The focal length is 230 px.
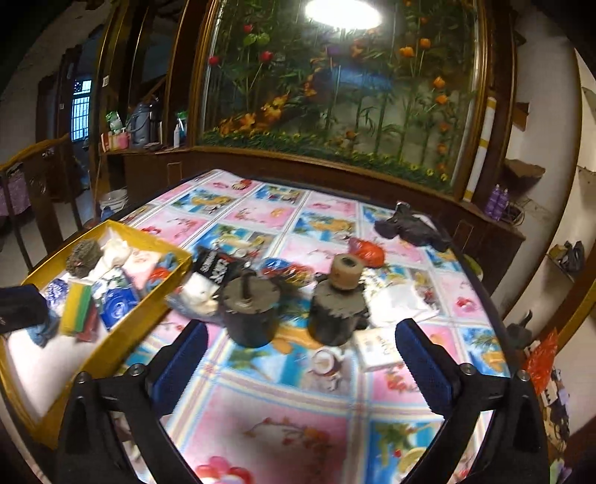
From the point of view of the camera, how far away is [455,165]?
1118 millimetres

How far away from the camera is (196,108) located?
1174 millimetres

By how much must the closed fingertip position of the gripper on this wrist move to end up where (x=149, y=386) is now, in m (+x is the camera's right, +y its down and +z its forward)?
(-0.052, 0.007, -0.074)

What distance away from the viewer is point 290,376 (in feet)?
0.667

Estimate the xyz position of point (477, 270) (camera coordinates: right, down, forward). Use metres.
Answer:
(0.981, 0.080, 1.008)

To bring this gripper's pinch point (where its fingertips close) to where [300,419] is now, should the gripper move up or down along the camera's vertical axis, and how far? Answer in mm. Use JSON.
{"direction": "down", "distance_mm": 108}

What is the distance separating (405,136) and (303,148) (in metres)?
0.623

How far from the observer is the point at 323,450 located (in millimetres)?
142

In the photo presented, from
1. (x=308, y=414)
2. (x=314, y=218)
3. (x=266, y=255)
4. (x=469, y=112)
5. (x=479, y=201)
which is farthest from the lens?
(x=479, y=201)

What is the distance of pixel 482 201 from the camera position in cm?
113.7

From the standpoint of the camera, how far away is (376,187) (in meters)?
1.230

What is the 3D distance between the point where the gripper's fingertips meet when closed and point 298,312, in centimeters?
15.2

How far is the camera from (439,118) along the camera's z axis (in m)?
1.018

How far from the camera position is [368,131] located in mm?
1169

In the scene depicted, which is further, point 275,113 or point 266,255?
point 275,113

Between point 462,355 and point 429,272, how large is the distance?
195 millimetres

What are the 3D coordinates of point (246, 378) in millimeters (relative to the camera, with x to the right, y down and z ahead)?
(-52, 117, 193)

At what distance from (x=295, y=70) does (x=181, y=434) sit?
1504mm

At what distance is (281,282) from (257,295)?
3.0cm

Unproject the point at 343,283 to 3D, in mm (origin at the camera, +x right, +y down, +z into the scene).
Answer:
(41, 27, 220)

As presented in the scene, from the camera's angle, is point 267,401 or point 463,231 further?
point 463,231

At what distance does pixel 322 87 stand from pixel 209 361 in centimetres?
137.8

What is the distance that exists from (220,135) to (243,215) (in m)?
1.134

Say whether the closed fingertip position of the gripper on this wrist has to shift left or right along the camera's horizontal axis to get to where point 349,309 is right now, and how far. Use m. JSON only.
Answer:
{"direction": "right", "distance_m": 0.046}

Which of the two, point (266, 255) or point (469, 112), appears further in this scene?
point (469, 112)

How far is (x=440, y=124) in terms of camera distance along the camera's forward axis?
1039 mm

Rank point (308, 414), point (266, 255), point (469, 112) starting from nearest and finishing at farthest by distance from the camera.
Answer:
point (308, 414)
point (266, 255)
point (469, 112)
